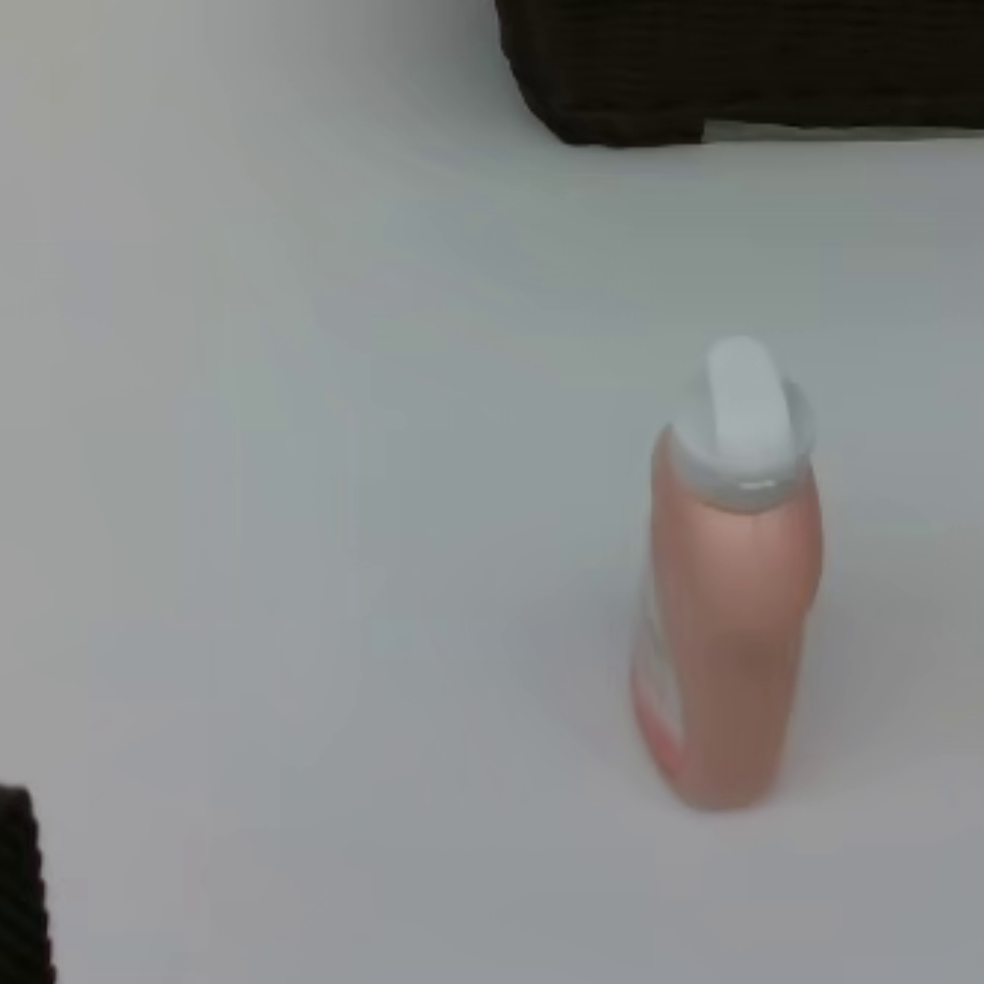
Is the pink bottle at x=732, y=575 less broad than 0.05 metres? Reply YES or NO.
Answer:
YES
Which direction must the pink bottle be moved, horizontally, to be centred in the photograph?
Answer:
left
